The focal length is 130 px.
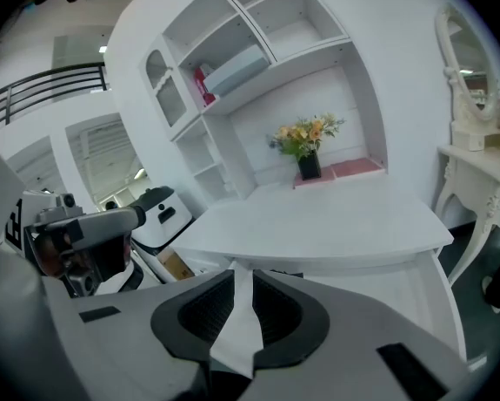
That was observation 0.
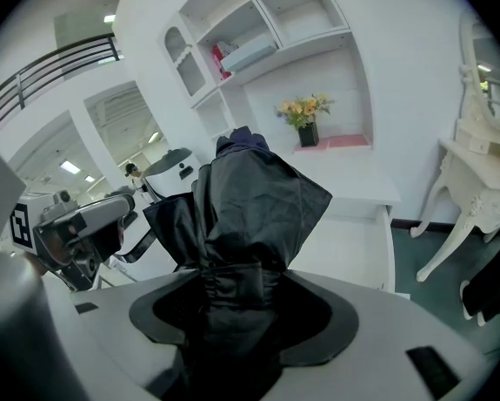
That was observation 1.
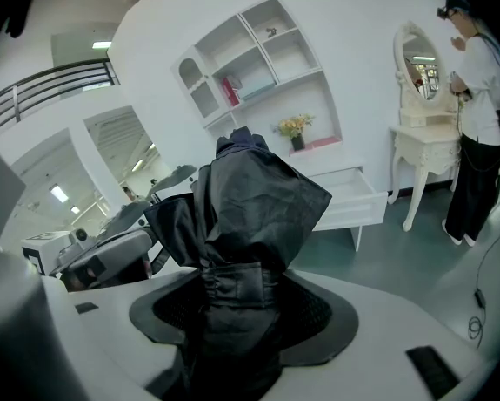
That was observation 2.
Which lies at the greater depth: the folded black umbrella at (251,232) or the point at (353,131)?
Depth comparison of the folded black umbrella at (251,232) and the point at (353,131): the farther is the point at (353,131).
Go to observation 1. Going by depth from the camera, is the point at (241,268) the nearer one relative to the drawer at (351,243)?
Yes.
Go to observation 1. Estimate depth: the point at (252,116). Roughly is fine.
The camera is separated from the point at (252,116) by 0.86 metres.
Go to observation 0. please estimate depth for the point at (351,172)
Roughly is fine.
The image puts the point at (351,172) at a depth of 0.48 metres.
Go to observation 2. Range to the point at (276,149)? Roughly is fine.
From the lens, the point at (276,149) is about 1.18 metres away.
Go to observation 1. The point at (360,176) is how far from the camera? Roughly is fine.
The distance between the camera and the point at (360,176) comes out to 0.38 metres.
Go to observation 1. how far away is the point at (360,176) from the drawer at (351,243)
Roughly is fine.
The direct distance between the drawer at (351,243) and the point at (360,176) works out to 0.23 metres.
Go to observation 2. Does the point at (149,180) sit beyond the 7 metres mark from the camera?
No.
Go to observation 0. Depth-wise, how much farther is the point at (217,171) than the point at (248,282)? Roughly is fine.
Taking the point at (248,282) as the reference, the point at (217,171) is farther away by 0.57 metres.
